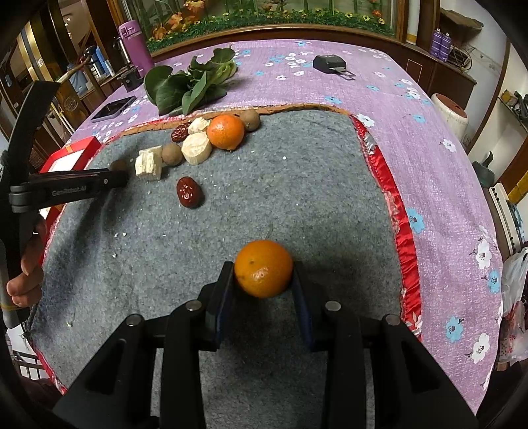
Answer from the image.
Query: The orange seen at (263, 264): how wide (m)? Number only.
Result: 0.031
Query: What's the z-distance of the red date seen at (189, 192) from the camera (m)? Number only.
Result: 0.150
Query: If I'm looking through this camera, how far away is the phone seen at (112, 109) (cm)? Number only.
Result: 33.9
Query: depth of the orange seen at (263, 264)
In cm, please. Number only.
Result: 10.2
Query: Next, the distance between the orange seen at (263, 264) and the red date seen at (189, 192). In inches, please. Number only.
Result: 3.4
